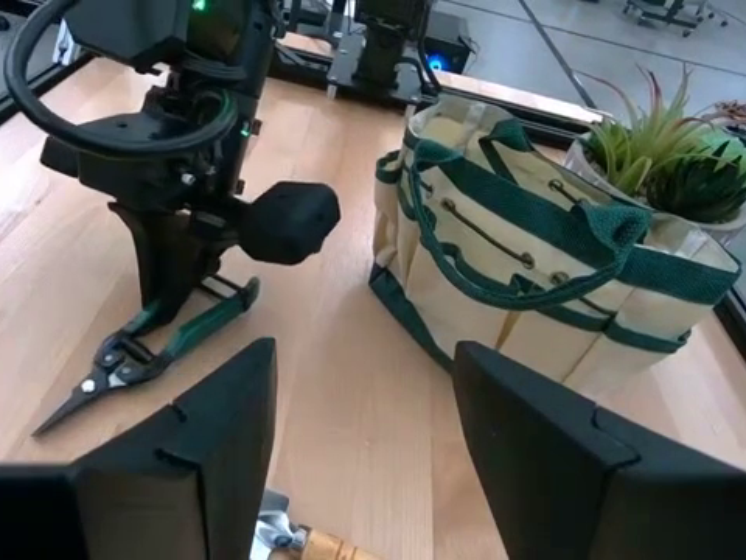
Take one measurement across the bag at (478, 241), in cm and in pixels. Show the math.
Real span ≈ 20.3 cm
Edge pixels: (376, 179), (666, 355)
Apparent span = √((666 − 376)² + (355 − 179)²) = 339 px
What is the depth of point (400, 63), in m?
0.656
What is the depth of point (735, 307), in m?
0.458
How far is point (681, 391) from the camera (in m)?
0.394
